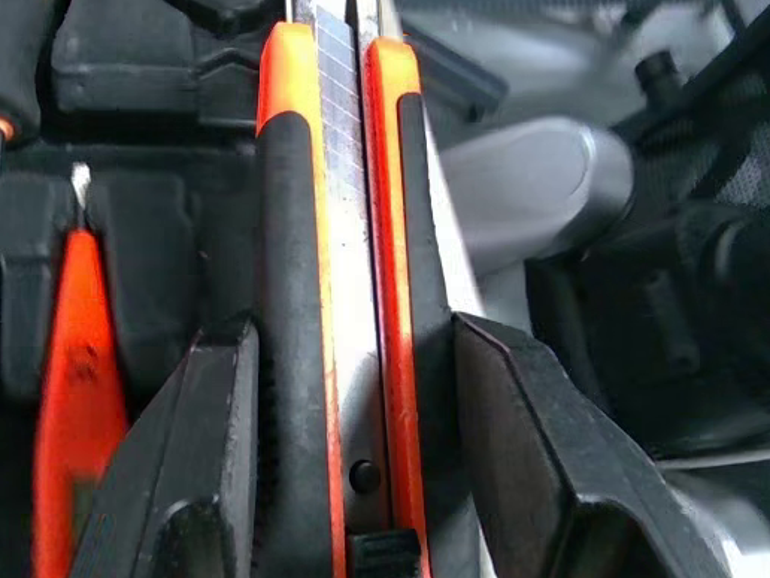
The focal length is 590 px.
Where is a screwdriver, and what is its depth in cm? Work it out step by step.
Position in the image: (84, 424)
Opposite edges: (43, 407), (125, 418)
Apparent size = √((125 - 43)² + (418 - 407)²) = 83 px
Physical size ≈ 1.6 cm
Distance = focal length · physical size / apparent size = 590 · 1.6 / 83 = 11.4 cm
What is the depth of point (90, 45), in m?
0.147
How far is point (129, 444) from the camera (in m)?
0.066
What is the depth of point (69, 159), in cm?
14.9
